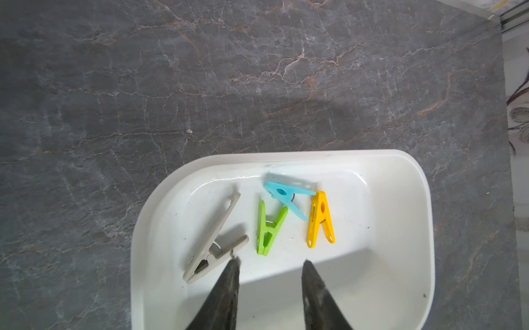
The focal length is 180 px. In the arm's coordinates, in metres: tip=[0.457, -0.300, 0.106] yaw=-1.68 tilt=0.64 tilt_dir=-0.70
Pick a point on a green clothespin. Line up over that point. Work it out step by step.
Green clothespin: pixel (267, 231)
Where the gripper would land: (234, 225)
Offset right in the image ~ 0.032 m
Offset up in the image ~ -0.009 m
Image right, in the arm's axes = (cos(yaw), sin(yaw)) = (cos(-1.68), sin(-1.68)) = (-0.109, -0.994)
Image up, in the arm's axes = (-sin(yaw), cos(yaw)) = (0.994, -0.109)
Move = offset right * image right + offset up * image up = 0.032 * (-0.109, -0.994) + (-0.009) * (0.994, -0.109) = (-0.012, -0.031) m
Target = tip + move = (0.457, -0.300) + (-0.012, -0.031) = (0.445, -0.331) m
Distance to move = sqrt((-0.012)**2 + (-0.031)**2) = 0.033 m
Lined up before moving (within 0.02 m)? 0.033 >= 0.02, so no
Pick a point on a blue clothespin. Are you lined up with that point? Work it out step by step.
Blue clothespin: pixel (281, 191)
Where the gripper would land: (234, 225)
Offset right in the image ~ 0.045 m
Offset up in the image ~ 0.028 m
Image right, in the arm's axes = (cos(yaw), sin(yaw)) = (cos(-1.68), sin(-1.68)) = (-0.109, -0.994)
Image up, in the arm's axes = (-sin(yaw), cos(yaw)) = (0.994, -0.109)
Move = offset right * image right + offset up * image up = 0.045 * (-0.109, -0.994) + 0.028 * (0.994, -0.109) = (0.023, -0.048) m
Target = tip + move = (0.457, -0.300) + (0.023, -0.048) = (0.480, -0.348) m
Distance to move = sqrt(0.023**2 + (-0.048)**2) = 0.053 m
Lined up (within 0.02 m)? 0.053 >= 0.02, so no
